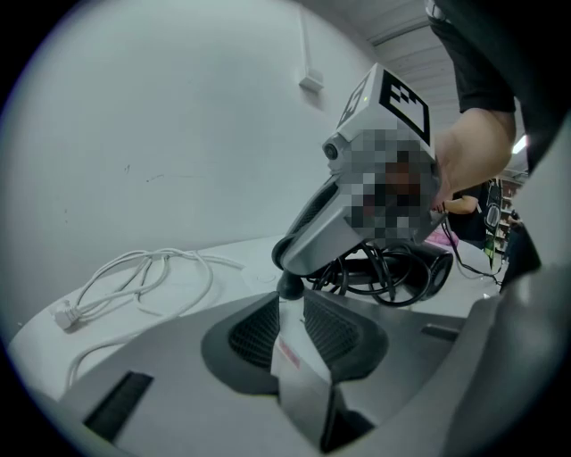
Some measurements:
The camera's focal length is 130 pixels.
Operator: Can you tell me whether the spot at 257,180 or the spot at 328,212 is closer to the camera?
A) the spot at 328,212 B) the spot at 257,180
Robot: A
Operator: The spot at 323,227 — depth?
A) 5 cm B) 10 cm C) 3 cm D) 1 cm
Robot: B
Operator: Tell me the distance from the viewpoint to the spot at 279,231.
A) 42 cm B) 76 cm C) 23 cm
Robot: A
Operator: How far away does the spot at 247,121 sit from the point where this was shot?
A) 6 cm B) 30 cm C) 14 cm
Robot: B
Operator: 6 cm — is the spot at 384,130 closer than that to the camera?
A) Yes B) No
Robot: B
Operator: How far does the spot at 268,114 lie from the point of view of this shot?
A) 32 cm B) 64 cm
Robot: A
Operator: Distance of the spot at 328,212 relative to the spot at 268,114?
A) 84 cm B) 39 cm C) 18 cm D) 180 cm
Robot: B
